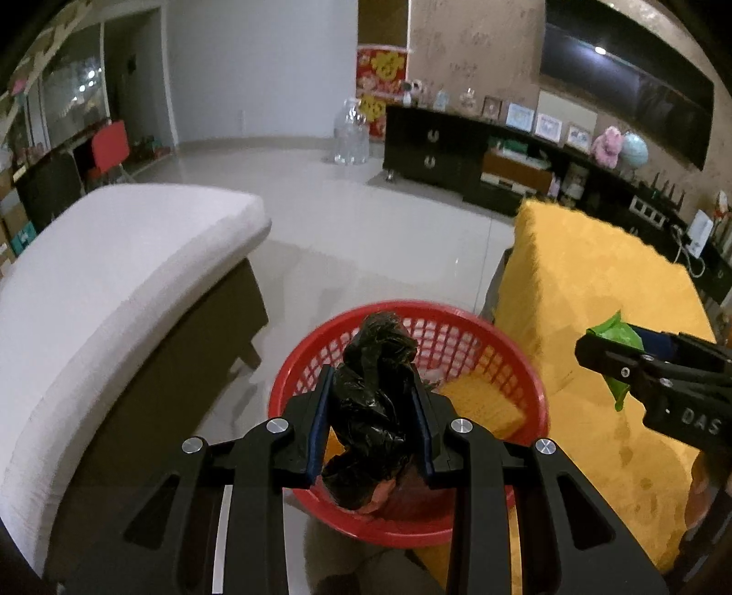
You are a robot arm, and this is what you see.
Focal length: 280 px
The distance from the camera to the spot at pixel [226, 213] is 359 millimeters.
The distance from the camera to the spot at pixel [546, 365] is 223 millimeters.
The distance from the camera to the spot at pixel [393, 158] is 1302 millimeters.
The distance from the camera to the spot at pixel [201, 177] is 1647 millimeters.
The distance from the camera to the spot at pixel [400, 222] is 1132 millimeters.
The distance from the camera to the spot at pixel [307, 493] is 139 millimeters.
